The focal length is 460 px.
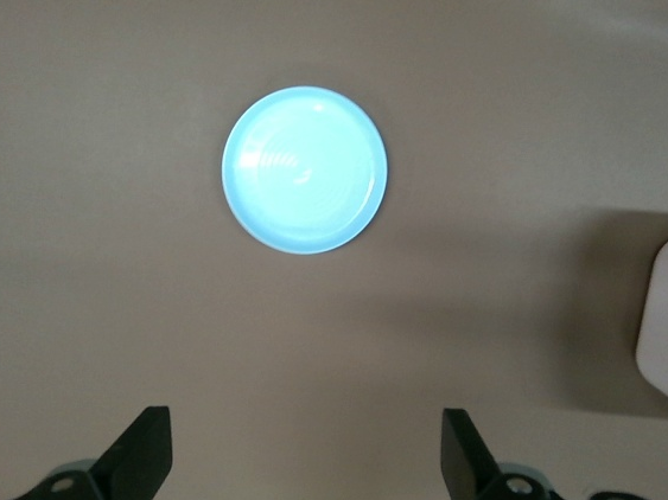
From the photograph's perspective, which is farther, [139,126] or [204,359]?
[204,359]

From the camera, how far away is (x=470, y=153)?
1.751 feet

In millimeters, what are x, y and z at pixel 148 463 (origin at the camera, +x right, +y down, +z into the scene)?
(-54, 63, 132)

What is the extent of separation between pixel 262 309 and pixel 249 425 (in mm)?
154

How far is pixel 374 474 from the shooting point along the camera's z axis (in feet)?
1.927

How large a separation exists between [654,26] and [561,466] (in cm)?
53.9

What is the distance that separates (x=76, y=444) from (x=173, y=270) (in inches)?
10.58

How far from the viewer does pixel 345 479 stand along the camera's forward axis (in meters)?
0.588

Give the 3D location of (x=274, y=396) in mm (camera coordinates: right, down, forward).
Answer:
(-75, 184, 574)

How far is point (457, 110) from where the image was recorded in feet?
1.732

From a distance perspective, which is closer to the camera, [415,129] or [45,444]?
[415,129]

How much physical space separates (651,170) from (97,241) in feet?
2.167

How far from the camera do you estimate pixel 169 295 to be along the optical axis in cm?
55.8

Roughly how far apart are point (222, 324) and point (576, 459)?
485 mm

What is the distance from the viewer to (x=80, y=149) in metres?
0.536

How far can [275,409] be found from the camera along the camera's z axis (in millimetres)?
576

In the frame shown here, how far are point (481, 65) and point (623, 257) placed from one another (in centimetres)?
28.5

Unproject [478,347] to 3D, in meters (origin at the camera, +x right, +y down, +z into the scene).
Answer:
(0.179, 0.121, 0.564)

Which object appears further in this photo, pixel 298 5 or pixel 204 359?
pixel 204 359

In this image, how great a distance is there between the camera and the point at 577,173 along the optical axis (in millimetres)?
536

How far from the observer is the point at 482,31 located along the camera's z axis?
1.695 feet
